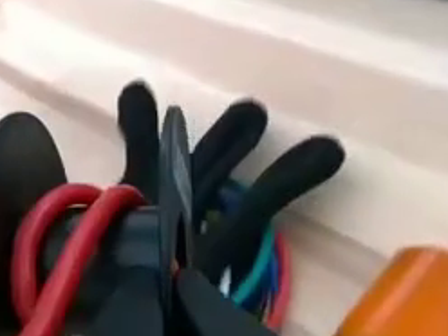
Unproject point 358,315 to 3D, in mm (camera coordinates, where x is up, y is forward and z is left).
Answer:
(-50, 205, -44)

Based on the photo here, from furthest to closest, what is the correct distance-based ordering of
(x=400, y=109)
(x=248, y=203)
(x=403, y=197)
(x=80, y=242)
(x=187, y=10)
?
(x=187, y=10) > (x=400, y=109) > (x=403, y=197) > (x=248, y=203) > (x=80, y=242)

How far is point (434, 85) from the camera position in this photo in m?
0.298

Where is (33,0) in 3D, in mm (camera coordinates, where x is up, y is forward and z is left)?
(128, 430, 145)

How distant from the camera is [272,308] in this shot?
0.796 ft

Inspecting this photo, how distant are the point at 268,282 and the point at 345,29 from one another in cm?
15.5

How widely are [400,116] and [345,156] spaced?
0.103 ft

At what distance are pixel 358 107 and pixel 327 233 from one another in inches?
2.77

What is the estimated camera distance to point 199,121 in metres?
0.321

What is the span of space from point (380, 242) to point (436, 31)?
0.121 metres

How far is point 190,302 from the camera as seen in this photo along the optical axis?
0.087 m

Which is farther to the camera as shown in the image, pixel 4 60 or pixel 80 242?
pixel 4 60

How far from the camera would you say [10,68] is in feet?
1.290

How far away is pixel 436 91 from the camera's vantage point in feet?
0.972

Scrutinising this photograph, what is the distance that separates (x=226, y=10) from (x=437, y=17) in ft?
0.379

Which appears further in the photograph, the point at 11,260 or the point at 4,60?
the point at 4,60

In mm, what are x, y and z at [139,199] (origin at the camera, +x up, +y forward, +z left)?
(-7, 122, 18)

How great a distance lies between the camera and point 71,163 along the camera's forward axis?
0.327m

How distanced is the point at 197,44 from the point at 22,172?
9.71 inches

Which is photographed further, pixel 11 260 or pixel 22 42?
pixel 22 42

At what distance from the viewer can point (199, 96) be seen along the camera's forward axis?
0.332 m

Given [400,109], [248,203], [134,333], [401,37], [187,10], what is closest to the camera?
[134,333]

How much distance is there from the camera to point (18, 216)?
0.387ft
